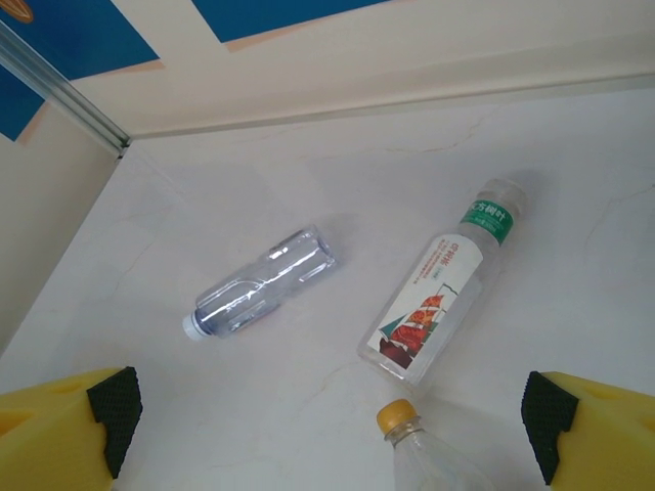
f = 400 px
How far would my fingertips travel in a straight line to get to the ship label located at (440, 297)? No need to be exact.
~9 in
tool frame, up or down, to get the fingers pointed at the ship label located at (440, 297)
Down
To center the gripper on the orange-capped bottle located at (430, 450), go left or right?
Right
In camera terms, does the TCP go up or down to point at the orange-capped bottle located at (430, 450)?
Down
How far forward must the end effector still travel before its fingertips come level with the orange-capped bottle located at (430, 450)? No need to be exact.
~5 in
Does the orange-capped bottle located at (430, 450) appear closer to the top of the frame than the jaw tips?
No
